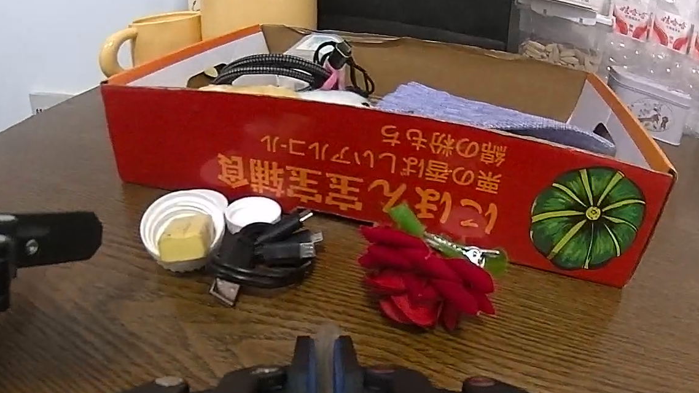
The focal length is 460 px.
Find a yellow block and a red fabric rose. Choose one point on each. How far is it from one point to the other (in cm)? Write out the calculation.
Yellow block: at (183, 237), depth ≈ 19.4 cm
Red fabric rose: at (423, 280), depth ≈ 16.6 cm
Difference in the image plane ≈ 9.9 cm
Depth difference = 19.4 - 16.6 = 2.8 cm
Straight-line distance = √(difference in the image plane² + depth difference²) = √(9.9² + 2.8²) = 10.3 cm
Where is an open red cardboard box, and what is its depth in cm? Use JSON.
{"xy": [383, 178], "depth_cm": 22.3}
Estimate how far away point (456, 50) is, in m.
0.38
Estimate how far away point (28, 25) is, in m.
0.97
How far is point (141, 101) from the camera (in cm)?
24.5
